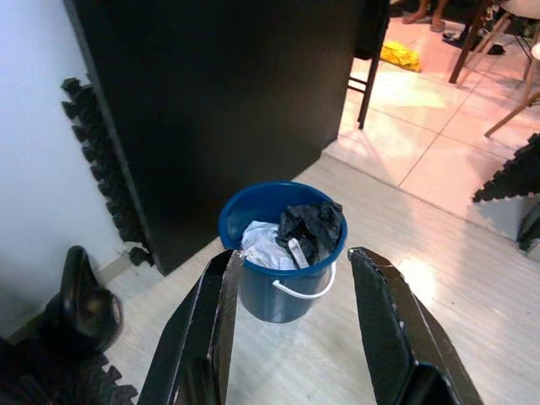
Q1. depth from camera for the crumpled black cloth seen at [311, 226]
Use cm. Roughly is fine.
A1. Somewhere near 86 centimeters.

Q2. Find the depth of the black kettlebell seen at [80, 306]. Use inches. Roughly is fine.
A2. 29 inches from the camera.

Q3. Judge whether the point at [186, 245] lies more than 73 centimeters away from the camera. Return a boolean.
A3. True

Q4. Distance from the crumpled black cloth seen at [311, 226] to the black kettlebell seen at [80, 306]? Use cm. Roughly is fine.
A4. Just about 55 centimeters.

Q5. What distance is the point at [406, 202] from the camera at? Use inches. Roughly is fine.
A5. I'd estimate 50 inches.

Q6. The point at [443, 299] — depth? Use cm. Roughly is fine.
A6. Depth: 99 centimeters.

